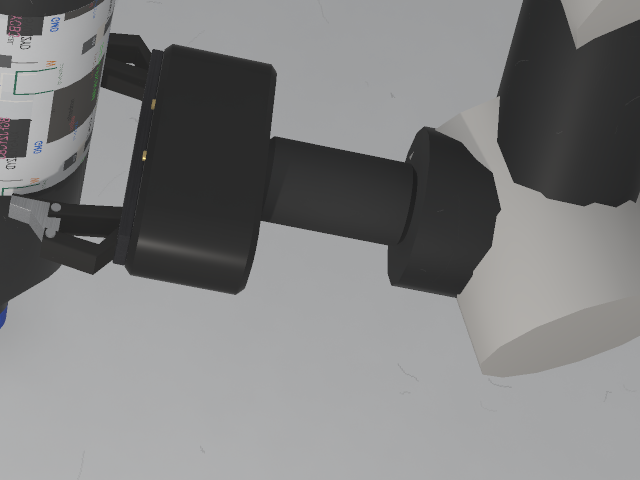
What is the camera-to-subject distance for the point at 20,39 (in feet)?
2.246

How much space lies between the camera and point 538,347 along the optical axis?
31.49 inches

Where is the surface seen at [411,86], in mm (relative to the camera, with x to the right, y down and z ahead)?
(56, -93, 999)

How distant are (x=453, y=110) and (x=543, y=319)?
0.262m

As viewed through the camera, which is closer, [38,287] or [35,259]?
[35,259]

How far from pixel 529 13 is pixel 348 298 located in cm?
24.2

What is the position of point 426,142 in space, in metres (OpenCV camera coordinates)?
(0.052, -0.047, 0.798)

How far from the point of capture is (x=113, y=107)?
3.210 ft

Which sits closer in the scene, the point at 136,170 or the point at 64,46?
the point at 64,46

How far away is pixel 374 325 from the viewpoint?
0.942 m

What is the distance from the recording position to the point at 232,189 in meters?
0.765

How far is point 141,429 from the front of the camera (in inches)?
35.80

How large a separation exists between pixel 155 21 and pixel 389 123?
15.6 centimetres

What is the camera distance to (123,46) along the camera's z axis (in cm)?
83.2

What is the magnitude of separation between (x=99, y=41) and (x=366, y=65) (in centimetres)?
30.9

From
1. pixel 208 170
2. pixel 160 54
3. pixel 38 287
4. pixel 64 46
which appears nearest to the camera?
pixel 64 46

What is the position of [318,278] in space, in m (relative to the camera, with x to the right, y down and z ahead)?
(-0.001, 0.022, 0.949)

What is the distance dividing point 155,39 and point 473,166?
11.27 inches

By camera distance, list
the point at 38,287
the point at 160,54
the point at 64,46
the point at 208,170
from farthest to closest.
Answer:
the point at 38,287
the point at 160,54
the point at 208,170
the point at 64,46

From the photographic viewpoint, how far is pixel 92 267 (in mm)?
749

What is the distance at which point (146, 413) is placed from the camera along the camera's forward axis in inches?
35.94

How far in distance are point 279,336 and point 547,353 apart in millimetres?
180
